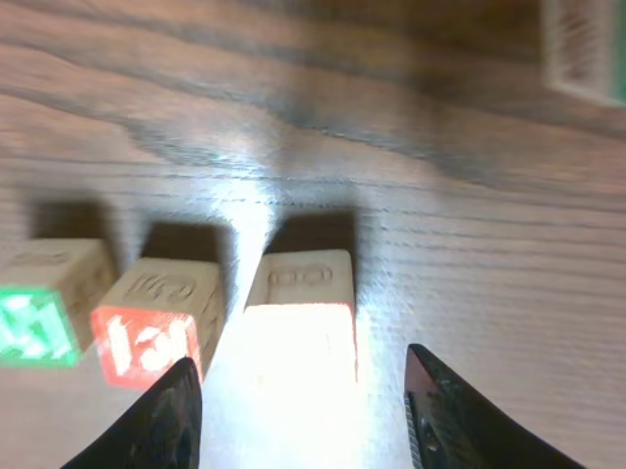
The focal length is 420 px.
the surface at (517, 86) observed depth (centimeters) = 11.4
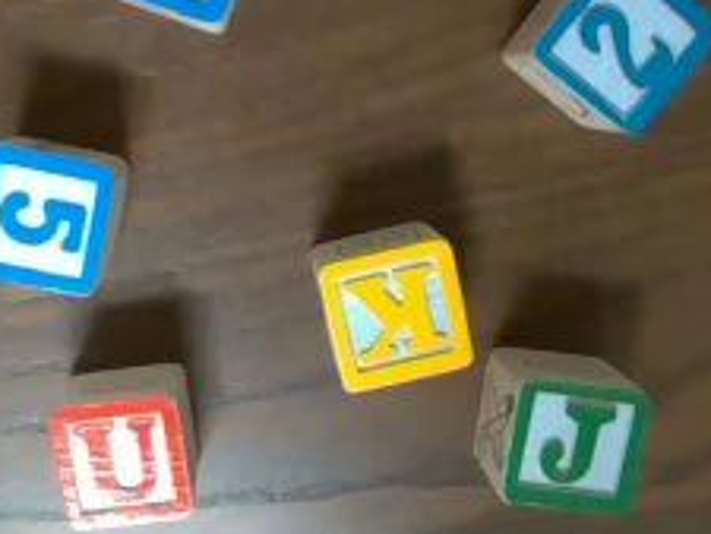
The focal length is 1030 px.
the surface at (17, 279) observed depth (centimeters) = 22.3
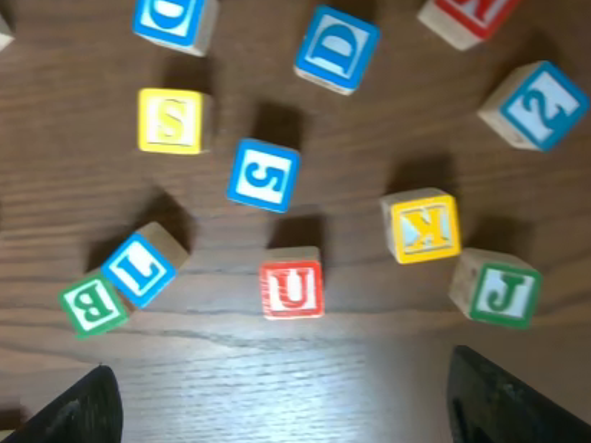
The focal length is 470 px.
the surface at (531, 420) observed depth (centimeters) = 6.6
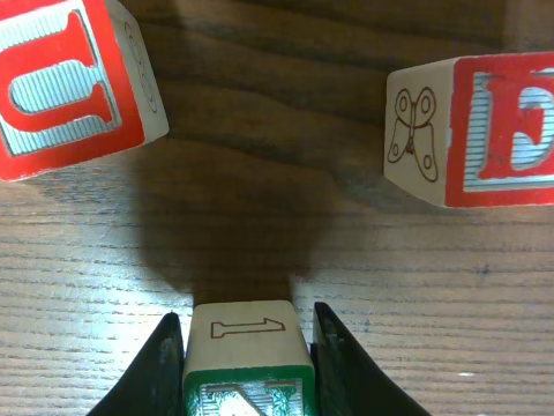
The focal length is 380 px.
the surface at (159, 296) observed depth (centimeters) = 10.7
